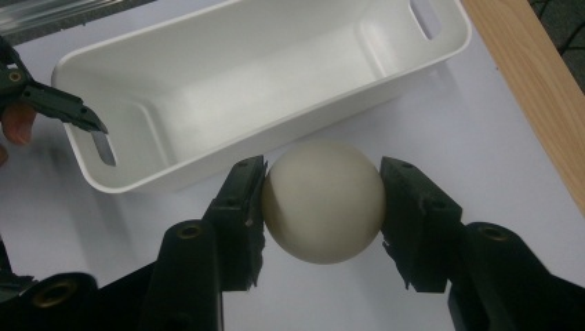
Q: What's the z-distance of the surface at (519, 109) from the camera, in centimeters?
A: It's about 31 cm away.
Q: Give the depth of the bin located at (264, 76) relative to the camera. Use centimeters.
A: Close to 29 cm.
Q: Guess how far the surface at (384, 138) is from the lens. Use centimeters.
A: Roughly 29 cm from the viewpoint.
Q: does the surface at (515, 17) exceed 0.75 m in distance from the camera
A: No
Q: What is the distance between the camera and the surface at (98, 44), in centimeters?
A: Roughly 19 cm.
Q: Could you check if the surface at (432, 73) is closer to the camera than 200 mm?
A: No
